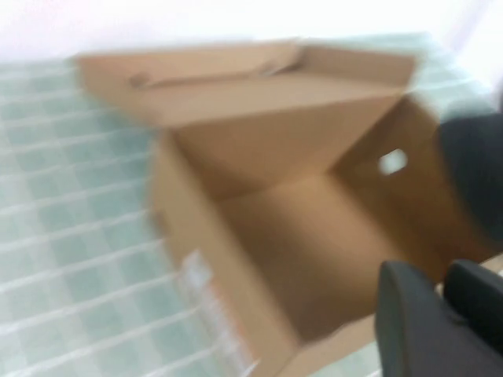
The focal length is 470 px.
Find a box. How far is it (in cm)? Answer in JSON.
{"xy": [301, 177], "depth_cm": 55.7}
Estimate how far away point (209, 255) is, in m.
0.38
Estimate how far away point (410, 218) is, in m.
0.56
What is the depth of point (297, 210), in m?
0.53
